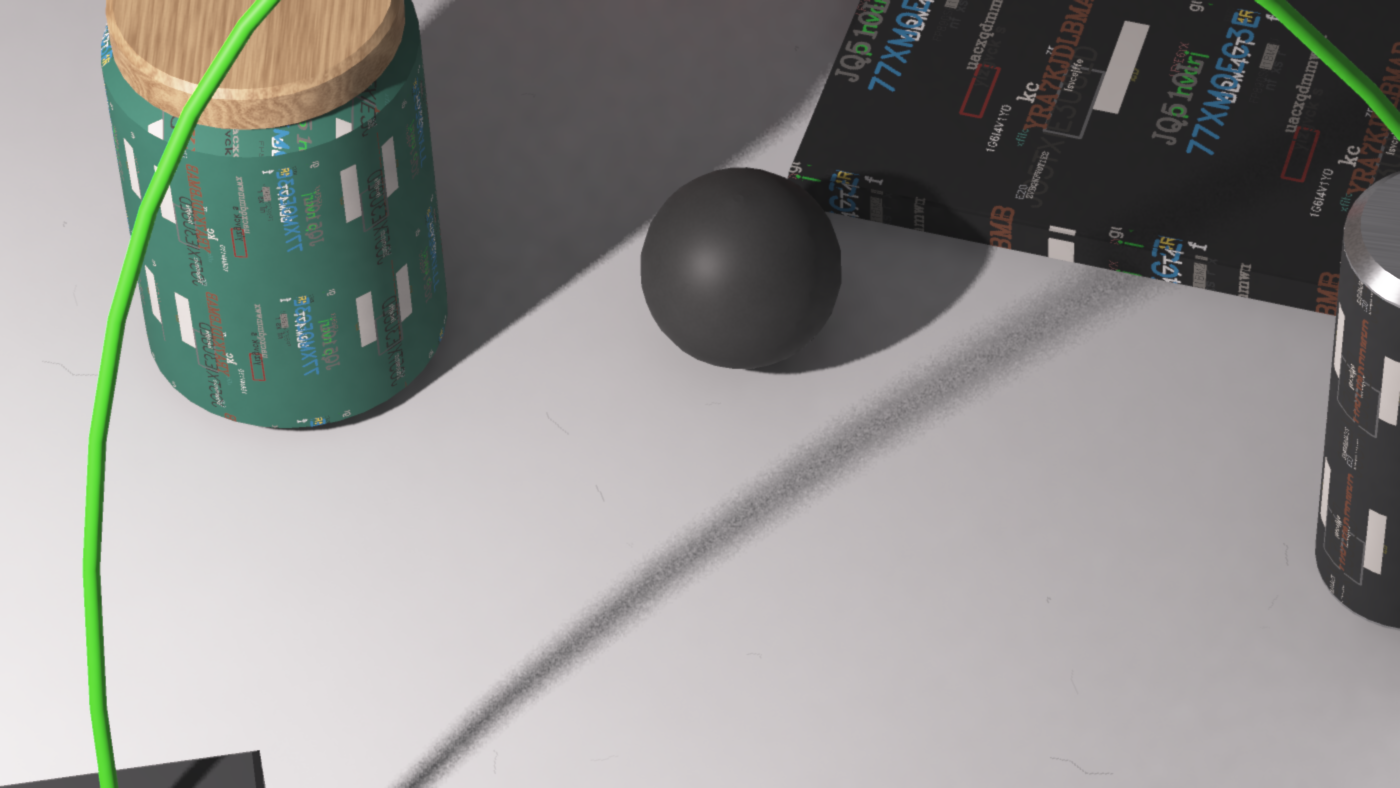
Q1. What distance separates the ball near (741, 268) from the surface at (878, 170)? Answer in a sentence.
A1. My estimate is 0.09 meters.

Q2. What distance separates the surface at (1161, 97) from the surface at (627, 269)? Answer in a sentence.
A2. My estimate is 0.17 meters.

Q3. What distance separates the surface at (65, 117) from the surface at (702, 558)? Answer in a sentence.
A3. My estimate is 0.26 meters.

Q4. What distance separates the surface at (1260, 269) from the surface at (1118, 98)? Answer in a sentence.
A4. My estimate is 0.08 meters.

